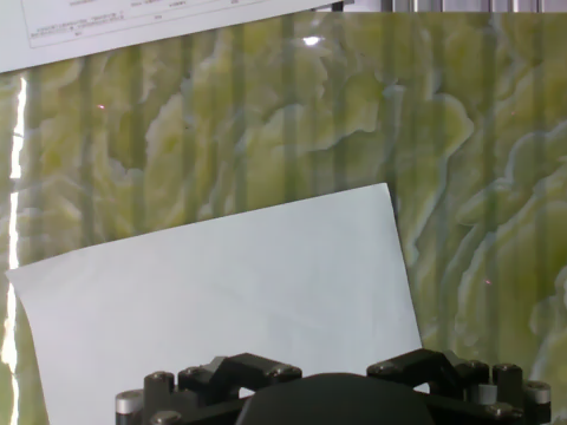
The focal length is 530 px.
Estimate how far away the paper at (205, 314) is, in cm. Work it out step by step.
True size ≈ 29.3 cm
Opposite edges: (36, 351), (404, 271)
Apparent size = √((404 − 36)² + (351 − 271)²) = 377 px
Distance from the camera = focal length × true size / apparent size = 530 × 29.3 / 377 = 41.2 cm
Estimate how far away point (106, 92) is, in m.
0.418
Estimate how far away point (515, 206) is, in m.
0.424
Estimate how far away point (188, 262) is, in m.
0.418
